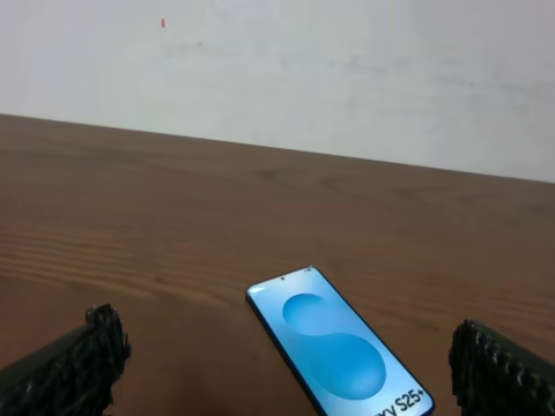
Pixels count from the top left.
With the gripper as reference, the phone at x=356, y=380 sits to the right.
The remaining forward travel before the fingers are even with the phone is 0.11 metres.
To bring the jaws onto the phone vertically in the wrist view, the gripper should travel 0.15 metres down.
